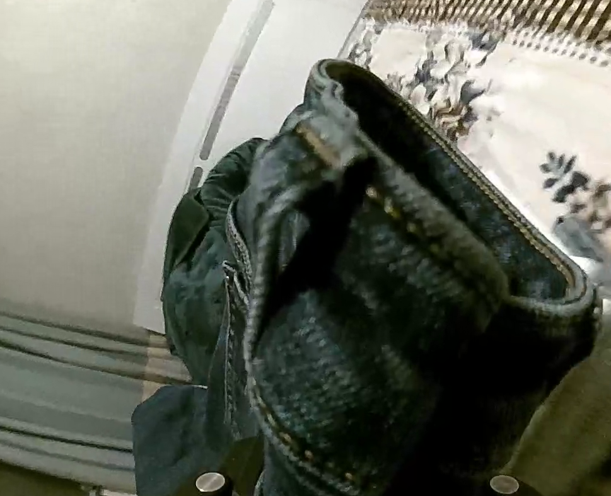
- The point at (172, 33) is how far from the camera? Tell me briefly.
- Roughly 161.4 cm.
- closer to camera: the point at (477, 300) or the point at (251, 71)? Tell me briefly.
- The point at (477, 300), by the look of it.
- How much distance separates the camera from the point at (562, 135)? Tell me briefly.
- Approximately 46.3 cm.
- Along the viewing direction, how far away is the point at (331, 491)? Tell me briefly.
- About 5.6 cm from the camera.
- i need the depth for the point at (533, 132)
Tell me briefly.
- About 52.6 cm.
- How far into the scene is the point at (552, 128), counting from the camera? Tell me briefly.
- 48.8 cm from the camera.
- dist the point at (562, 135) to the point at (251, 71)? Tell me briefly.
- Straight line: 162.5 cm.
